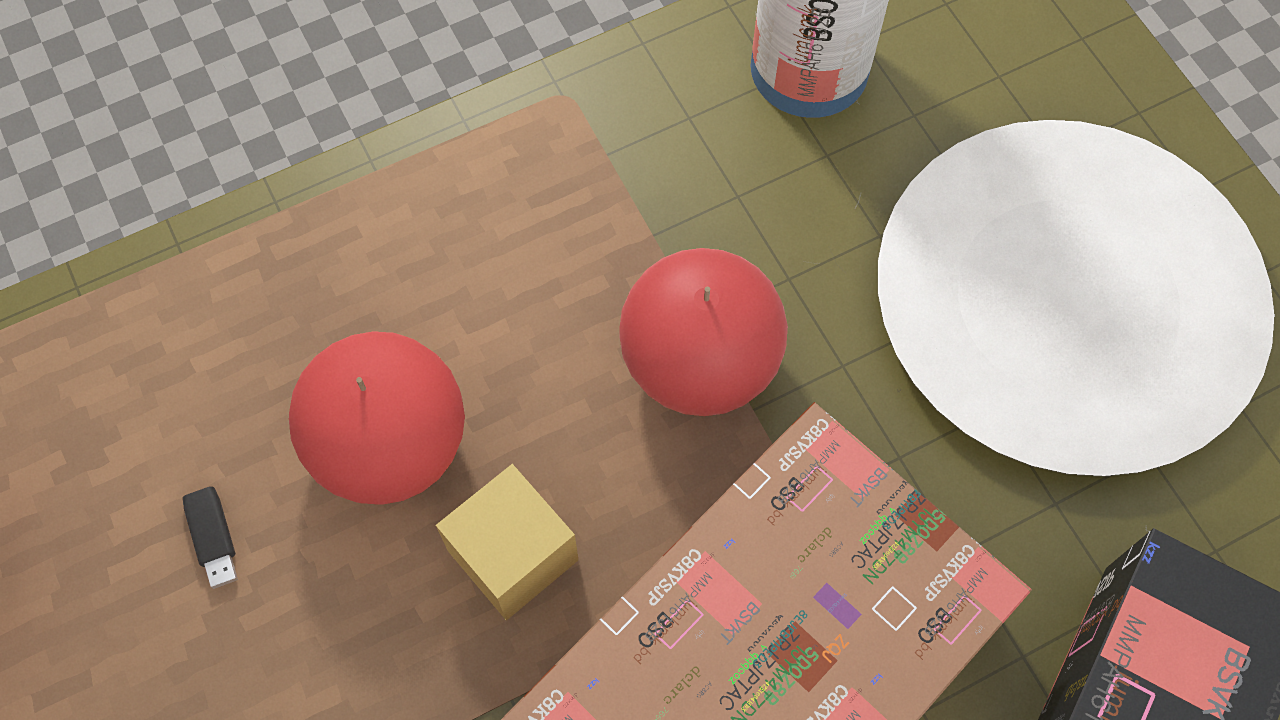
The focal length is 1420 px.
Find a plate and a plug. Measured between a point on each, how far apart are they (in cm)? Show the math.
Plate: at (1075, 297), depth ≈ 71.6 cm
Plug: at (210, 535), depth ≈ 66.2 cm
Difference in the image plane ≈ 43.5 cm
Depth difference = 71.6 - 66.2 = 5.4 cm
Total distance = √(difference in the image plane² + depth difference²) = √(43.5² + 5.4²) = 43.8 cm
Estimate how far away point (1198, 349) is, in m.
0.700
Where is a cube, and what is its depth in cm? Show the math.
Pixel: (509, 541)
Edge pixels: (471, 496), (547, 585)
Size in the image = √((547 - 471)² + (585 - 496)²) = 117 px
Real size ≈ 5.4 cm
Depth = focal length × real size / size in the image = 1420 × 5.4 / 117 = 65.5 cm
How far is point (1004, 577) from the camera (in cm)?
60.7
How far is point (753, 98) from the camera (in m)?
0.767
